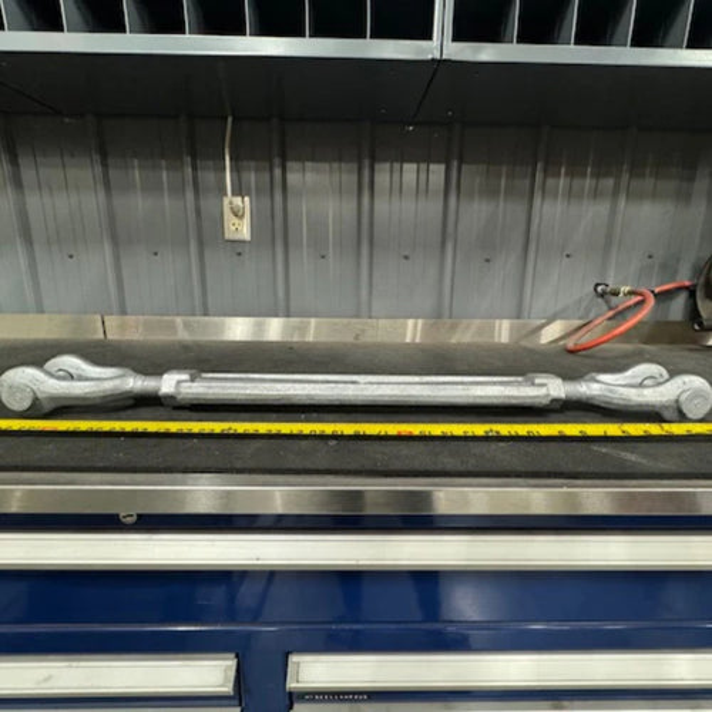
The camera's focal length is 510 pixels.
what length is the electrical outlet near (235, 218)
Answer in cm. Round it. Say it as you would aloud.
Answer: eleven centimetres
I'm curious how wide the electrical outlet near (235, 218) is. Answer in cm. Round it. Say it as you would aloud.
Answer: six centimetres
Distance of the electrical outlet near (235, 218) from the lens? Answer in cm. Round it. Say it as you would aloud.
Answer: one hundred twenty-six centimetres
